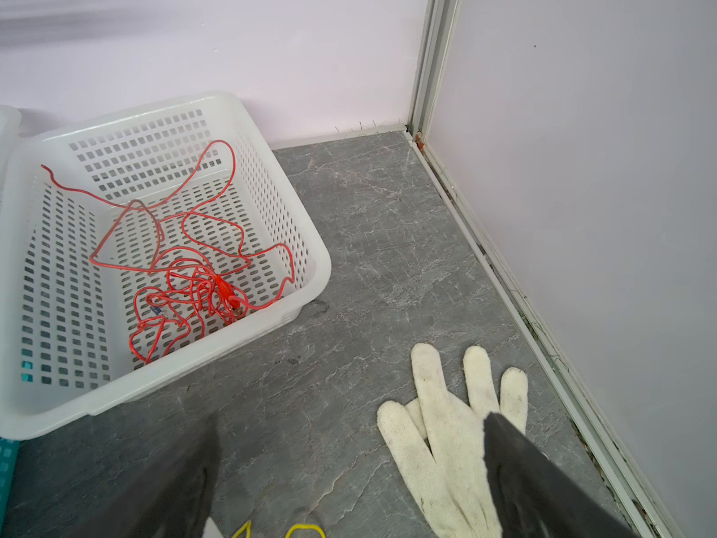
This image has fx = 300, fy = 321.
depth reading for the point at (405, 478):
28 cm
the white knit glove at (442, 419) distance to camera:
29 cm
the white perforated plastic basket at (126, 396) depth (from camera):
21 cm
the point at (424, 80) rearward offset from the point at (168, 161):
9 cm
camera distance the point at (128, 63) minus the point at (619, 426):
6 cm
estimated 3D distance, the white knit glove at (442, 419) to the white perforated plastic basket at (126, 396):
26 cm
